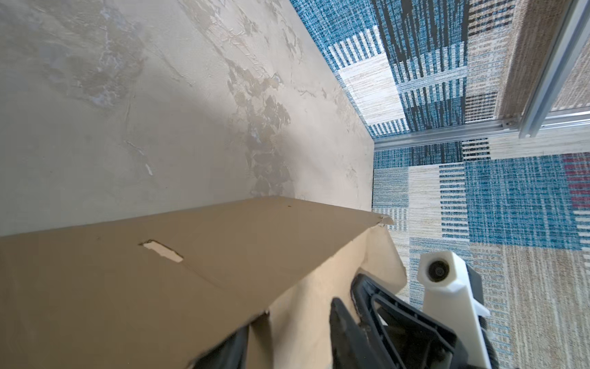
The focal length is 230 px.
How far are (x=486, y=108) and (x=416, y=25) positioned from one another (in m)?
0.332

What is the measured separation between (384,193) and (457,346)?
2.128 ft

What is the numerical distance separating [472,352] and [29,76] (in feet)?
1.113

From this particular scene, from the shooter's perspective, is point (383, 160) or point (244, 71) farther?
point (383, 160)

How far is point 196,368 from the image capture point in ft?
0.201

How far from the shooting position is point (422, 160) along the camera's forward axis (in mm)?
735

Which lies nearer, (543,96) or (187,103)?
(187,103)

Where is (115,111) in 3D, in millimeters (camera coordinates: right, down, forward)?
(-135, -52, 169)

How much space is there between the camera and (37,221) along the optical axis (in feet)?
0.438

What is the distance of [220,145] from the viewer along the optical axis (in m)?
0.247

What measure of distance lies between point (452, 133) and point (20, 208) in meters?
0.853

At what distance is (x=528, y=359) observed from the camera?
0.503 m

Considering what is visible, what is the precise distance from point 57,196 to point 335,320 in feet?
0.585

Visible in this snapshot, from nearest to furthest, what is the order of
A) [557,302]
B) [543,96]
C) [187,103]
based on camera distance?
[187,103], [543,96], [557,302]

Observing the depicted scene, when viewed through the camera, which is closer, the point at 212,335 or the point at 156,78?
the point at 212,335

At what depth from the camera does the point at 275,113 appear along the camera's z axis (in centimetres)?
32.9

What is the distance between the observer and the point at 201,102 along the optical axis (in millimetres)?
230

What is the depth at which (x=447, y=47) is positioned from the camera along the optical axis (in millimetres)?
461

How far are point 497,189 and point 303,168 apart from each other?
0.563 metres

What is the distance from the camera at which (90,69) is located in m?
0.157

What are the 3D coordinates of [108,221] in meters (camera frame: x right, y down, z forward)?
(-0.134, 0.025, 0.162)

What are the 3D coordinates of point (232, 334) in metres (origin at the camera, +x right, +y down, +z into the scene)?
(-0.020, 0.045, 0.073)

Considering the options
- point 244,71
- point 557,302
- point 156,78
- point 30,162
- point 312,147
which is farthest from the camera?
point 557,302
